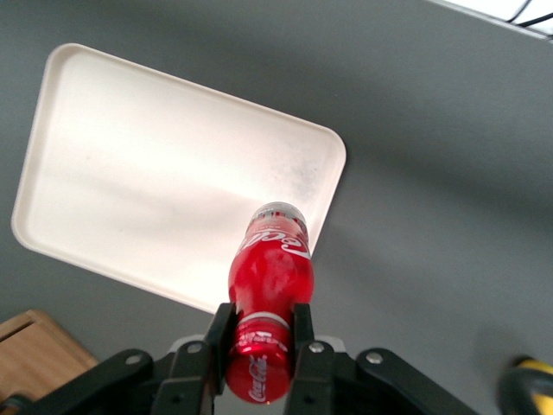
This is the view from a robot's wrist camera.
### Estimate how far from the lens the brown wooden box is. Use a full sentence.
Along the camera's viewing axis, the brown wooden box is 411 millimeters out.

